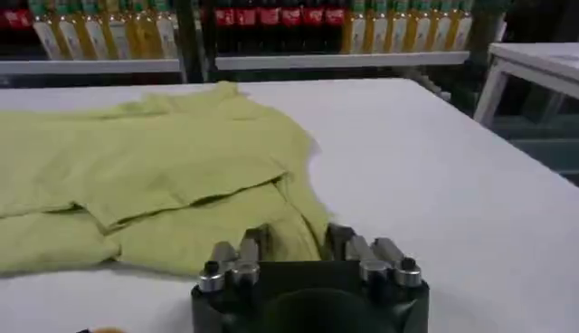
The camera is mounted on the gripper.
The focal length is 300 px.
deeper object, the spot at (x=345, y=28) vs the spot at (x=559, y=277) ... the spot at (x=345, y=28)
the T-shirt at pixel (x=136, y=162) distance from the spot at (x=222, y=108) ... 6.6 inches
the T-shirt at pixel (x=136, y=162) camera depth ... 12.2 inches
